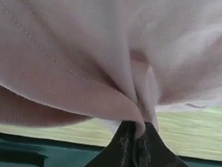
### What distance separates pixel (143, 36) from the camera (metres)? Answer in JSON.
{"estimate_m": 0.136}

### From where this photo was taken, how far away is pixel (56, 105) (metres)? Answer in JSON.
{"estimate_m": 0.137}

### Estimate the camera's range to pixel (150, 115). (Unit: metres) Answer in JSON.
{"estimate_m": 0.150}

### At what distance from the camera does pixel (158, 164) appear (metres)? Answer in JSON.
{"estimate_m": 0.092}

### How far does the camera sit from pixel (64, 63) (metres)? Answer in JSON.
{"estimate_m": 0.138}

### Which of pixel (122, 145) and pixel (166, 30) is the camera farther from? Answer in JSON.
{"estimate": "pixel (166, 30)"}

